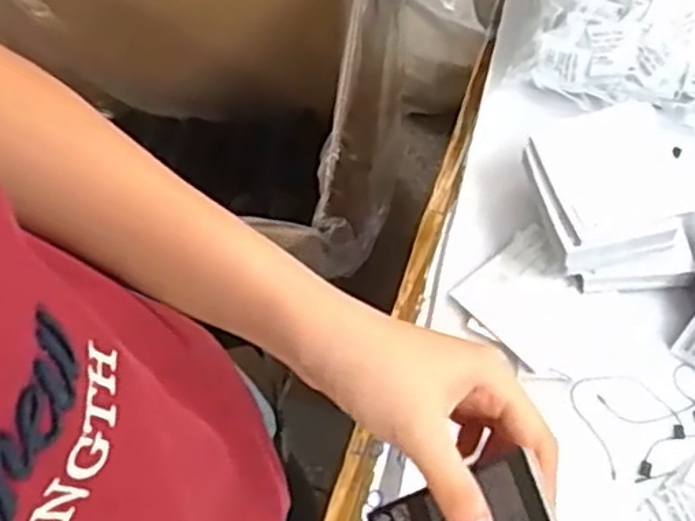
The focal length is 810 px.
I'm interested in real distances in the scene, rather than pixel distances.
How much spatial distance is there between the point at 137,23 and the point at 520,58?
2.397 feet

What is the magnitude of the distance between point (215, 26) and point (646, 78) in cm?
72.1

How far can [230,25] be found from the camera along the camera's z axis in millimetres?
1189

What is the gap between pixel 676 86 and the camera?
66.0cm

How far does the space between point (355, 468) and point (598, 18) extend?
0.425 m

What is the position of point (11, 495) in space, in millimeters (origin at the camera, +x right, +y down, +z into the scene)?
(-84, 59, 219)

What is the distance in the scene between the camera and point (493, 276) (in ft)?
2.071

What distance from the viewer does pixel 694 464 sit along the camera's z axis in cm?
55.3

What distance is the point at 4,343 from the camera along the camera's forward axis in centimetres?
20.8

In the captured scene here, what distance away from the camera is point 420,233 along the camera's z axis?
2.173 feet

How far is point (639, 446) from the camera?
0.562 m

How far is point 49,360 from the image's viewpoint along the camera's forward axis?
0.218 metres

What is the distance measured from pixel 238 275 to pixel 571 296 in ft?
1.127

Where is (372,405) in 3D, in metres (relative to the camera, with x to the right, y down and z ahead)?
(0.011, 0.060, 0.339)

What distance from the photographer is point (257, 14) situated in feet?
3.832

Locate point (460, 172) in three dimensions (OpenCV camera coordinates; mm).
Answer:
(99, -76, 689)
